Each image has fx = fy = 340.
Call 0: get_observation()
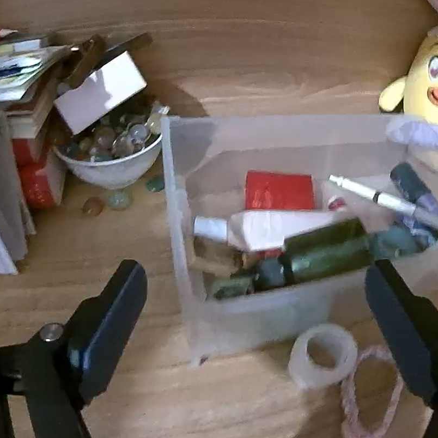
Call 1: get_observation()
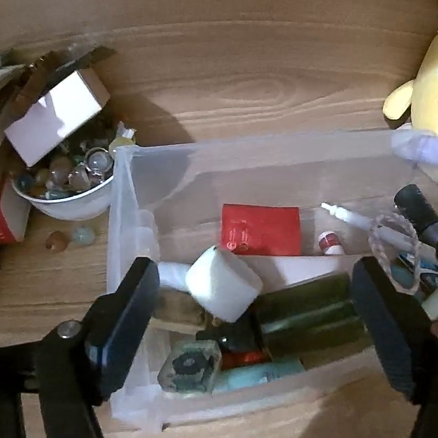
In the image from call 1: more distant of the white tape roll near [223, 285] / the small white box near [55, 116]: small white box
